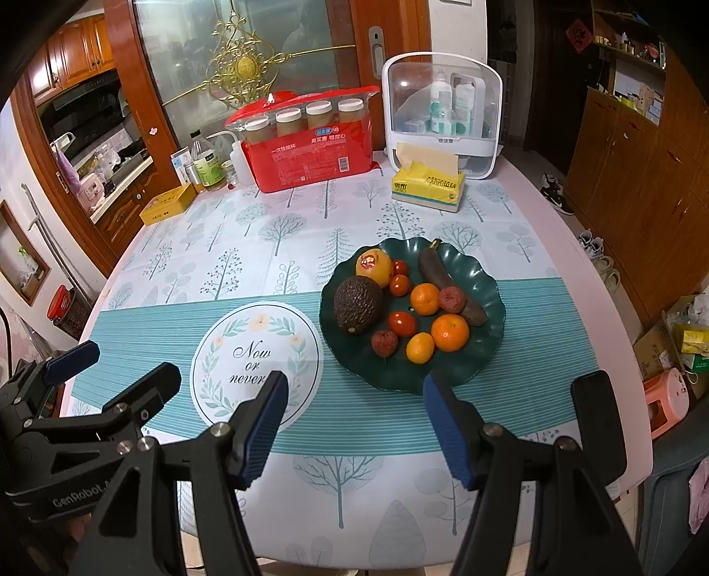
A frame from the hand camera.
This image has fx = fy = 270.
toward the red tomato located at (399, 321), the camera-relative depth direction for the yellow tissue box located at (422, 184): closer
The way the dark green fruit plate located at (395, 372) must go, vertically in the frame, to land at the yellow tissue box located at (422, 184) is up.
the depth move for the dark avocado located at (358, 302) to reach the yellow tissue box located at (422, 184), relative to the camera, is farther
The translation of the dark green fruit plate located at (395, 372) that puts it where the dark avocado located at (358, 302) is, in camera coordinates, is 4.2 cm to the left, 8.0 cm up and 0.9 cm forward.
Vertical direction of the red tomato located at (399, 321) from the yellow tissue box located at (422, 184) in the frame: down
